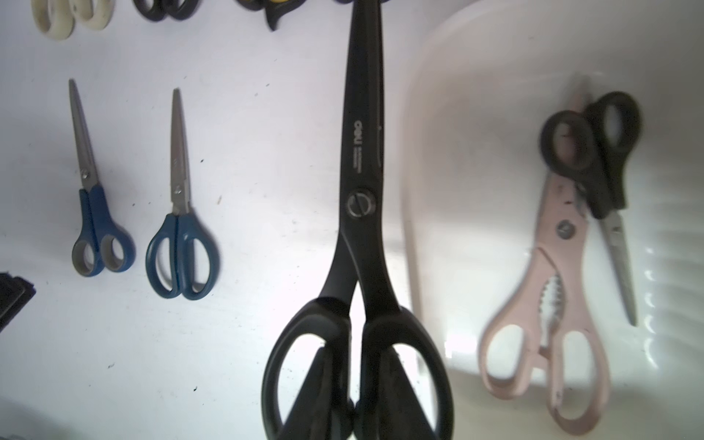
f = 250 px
Compute the depth of the surface at (549, 364) in camera coordinates.
=> That's 17.2 centimeters.
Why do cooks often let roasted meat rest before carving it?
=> Resting helps the meat hold on to its juices when it is cut.
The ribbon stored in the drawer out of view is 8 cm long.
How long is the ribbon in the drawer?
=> The ribbon in the drawer is 8 cm long.
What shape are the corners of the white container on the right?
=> Rounded
What's the 3D distance the storage box @ (476, 114) to the surface at (557, 242)?
=> ~9.5 centimeters
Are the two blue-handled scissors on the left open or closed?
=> Closed
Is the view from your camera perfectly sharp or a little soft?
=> A little soft
I need to know: is the surface at (278, 248) nearer the camera than the surface at (72, 342) is?
=> yep
